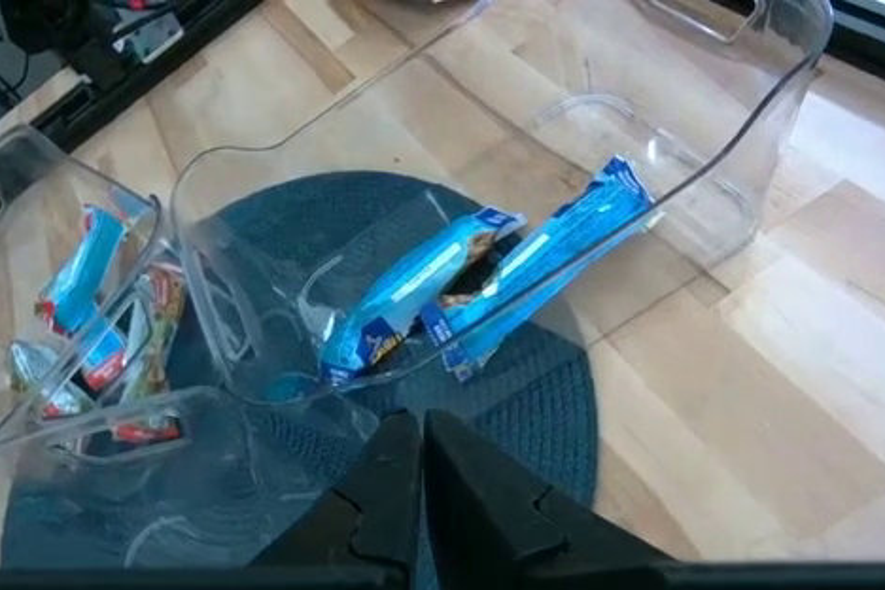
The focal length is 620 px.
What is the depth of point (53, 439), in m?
0.282
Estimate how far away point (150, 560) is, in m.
0.344
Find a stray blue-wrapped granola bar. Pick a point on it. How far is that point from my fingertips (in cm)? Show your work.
Where the fingertips would meet: pixel (431, 442), depth: about 10.9 cm
Stray blue-wrapped granola bar: pixel (592, 224), depth: about 29.8 cm
Ahead = object depth - fingertip depth = 29.8 - 10.9 = 18.9 cm
Right of the fingertips: about 9.6 cm
Down from the fingertips: about -7.4 cm
Distance = sqrt(ahead^2 + right^2 + down^2) = sqrt(18.9^2 + 9.6^2 + (-7.4)^2) = 22.5 cm
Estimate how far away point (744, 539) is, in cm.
23.4
